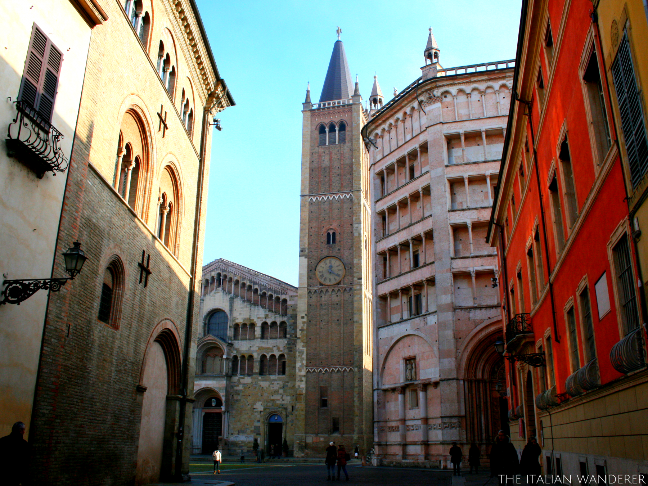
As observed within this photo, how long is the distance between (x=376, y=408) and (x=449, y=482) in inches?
526

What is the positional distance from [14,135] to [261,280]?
4452 centimetres

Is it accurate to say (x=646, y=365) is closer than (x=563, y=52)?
Yes

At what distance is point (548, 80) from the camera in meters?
12.6

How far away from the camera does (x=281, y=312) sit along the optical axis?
173 feet

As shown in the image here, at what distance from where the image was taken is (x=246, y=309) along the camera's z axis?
175 feet

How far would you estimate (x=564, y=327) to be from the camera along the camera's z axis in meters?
12.6

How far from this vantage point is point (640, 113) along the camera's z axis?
707 centimetres

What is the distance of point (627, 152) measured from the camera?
7664 mm

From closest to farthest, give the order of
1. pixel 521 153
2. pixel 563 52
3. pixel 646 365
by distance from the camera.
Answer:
1. pixel 646 365
2. pixel 563 52
3. pixel 521 153

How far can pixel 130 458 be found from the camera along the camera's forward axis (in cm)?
1541

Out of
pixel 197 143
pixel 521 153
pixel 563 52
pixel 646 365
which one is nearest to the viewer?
pixel 646 365

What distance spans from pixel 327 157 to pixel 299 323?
17197 millimetres

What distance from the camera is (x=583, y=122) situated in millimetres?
10000

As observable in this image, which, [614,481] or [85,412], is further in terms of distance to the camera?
[85,412]

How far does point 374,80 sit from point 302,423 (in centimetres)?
3036

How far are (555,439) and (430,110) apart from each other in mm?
21052

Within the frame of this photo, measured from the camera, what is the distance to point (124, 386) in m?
15.2

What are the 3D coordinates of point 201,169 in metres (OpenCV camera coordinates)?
(-4.76, -2.85, 22.67)

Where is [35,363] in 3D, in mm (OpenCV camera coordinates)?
(-5117, 2132, 10359)

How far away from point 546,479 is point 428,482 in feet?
15.4

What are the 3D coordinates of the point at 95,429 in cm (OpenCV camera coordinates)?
(-520, 423, 1326)

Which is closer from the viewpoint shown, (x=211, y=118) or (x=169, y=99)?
(x=169, y=99)
